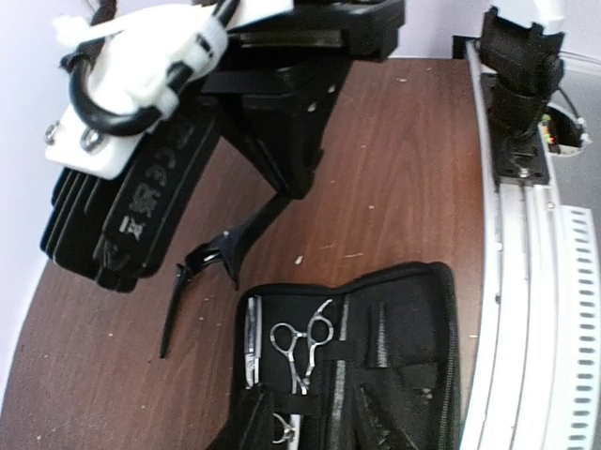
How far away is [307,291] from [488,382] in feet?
0.606

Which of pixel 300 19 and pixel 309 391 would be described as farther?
pixel 309 391

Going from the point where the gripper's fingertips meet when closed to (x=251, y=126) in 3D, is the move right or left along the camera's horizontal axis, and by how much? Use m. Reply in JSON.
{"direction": "left", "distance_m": 0.024}

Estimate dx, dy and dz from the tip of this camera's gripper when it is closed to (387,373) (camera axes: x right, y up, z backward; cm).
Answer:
(5.9, -5.2, -12.6)

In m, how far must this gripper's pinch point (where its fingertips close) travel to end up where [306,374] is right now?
0.175

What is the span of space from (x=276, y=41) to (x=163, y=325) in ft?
1.097

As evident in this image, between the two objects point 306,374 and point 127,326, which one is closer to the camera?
point 306,374

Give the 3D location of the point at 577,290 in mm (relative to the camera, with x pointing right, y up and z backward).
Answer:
(253, -52, -220)

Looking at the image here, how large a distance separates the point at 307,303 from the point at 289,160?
0.182 meters

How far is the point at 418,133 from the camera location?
359 millimetres

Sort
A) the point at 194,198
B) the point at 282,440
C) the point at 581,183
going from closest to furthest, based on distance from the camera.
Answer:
the point at 282,440
the point at 581,183
the point at 194,198

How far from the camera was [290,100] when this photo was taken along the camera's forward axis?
0.325 ft

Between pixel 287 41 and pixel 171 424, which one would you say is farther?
pixel 171 424

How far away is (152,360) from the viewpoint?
31.4 cm

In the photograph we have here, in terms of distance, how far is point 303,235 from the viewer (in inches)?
13.23

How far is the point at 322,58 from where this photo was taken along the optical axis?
0.103m

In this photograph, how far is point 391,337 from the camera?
230mm

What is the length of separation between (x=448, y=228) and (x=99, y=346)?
0.453 metres

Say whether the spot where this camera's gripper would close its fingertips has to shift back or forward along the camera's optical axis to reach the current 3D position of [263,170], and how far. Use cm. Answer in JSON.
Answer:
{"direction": "forward", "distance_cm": 5.8}

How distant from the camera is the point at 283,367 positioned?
0.874 ft

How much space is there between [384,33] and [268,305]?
260mm

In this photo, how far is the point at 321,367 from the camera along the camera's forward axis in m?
0.257

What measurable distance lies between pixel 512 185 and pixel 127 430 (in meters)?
0.517

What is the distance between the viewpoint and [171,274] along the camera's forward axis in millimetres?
363

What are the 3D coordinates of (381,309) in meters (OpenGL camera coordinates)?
(0.059, -0.061, -0.246)

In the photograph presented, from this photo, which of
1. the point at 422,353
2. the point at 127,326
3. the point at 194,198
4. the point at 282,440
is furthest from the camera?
the point at 194,198

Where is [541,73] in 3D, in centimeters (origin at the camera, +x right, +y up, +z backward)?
(21.7, 15.1, -21.3)
